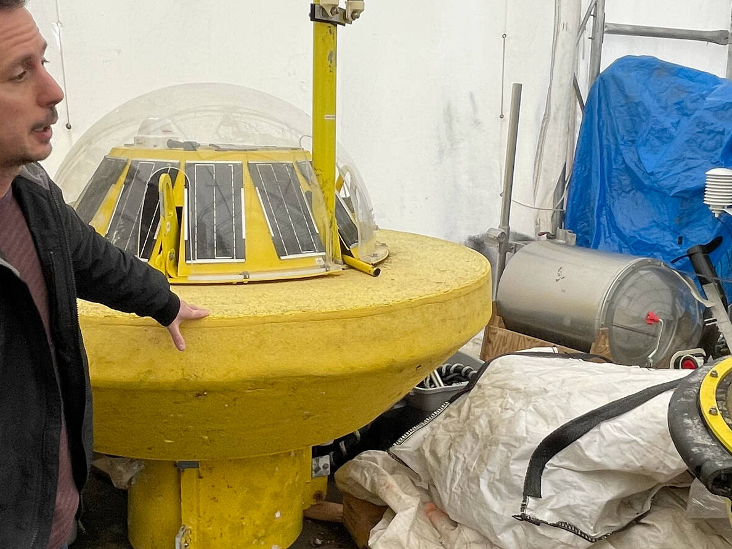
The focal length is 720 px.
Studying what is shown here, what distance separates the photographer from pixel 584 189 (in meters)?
4.78

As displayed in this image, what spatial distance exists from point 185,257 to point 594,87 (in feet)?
11.8

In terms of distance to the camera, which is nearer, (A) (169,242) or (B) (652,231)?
(A) (169,242)

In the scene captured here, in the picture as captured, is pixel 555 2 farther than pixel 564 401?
Yes

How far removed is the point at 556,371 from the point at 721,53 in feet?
15.0

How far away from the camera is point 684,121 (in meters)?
4.06

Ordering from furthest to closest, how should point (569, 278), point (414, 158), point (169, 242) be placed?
point (414, 158)
point (569, 278)
point (169, 242)

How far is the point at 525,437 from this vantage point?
6.93 feet

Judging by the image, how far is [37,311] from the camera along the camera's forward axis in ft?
3.44

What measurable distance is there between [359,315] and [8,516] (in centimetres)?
85

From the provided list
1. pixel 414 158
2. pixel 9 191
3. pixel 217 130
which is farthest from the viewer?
pixel 414 158

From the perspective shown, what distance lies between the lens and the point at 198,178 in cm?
195

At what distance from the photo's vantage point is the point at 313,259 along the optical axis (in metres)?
2.00

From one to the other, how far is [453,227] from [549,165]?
2.55 ft

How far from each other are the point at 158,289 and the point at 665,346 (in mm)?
3000

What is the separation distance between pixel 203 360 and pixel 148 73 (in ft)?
7.86

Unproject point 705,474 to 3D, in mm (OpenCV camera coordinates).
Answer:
(581, 343, 1239)

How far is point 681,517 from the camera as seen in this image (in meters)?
2.12

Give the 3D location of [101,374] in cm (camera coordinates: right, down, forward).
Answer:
(-59, 22, 161)

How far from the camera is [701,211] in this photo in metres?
4.07

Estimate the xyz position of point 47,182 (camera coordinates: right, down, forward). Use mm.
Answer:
(-587, -170, 1311)

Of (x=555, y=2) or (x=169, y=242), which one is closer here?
(x=169, y=242)

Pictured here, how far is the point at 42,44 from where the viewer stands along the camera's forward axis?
1.06m
